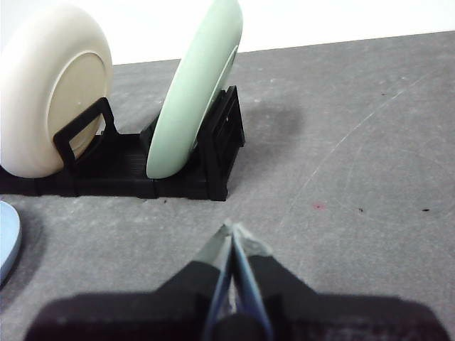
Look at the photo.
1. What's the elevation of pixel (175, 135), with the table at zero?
About 9.5 cm.
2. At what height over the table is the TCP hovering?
About 11.7 cm.
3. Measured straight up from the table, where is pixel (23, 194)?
About 0.0 cm.
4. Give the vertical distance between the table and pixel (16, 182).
About 2.0 cm.
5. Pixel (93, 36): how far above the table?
About 15.2 cm.
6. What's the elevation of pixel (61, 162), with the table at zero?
About 4.0 cm.
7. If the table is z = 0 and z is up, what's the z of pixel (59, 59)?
About 14.8 cm.
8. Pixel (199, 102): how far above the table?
About 11.5 cm.
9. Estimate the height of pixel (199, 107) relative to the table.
About 11.0 cm.
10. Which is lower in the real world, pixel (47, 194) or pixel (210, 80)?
Pixel (47, 194).
